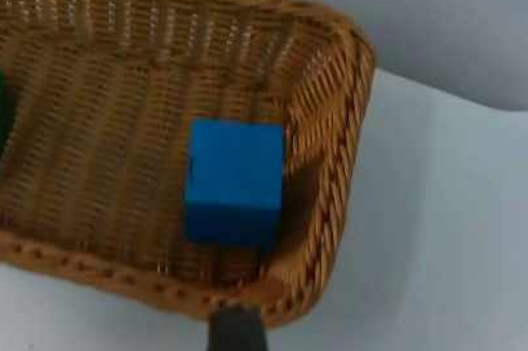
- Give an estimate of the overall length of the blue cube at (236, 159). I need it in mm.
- ~69 millimetres.
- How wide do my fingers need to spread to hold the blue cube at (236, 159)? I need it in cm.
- ~4.7 centimetres.
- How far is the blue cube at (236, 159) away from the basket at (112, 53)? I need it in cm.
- ~13.4 centimetres.
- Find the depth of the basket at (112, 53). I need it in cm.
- ~49.8 centimetres.
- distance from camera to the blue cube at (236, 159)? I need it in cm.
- ~40.4 centimetres.
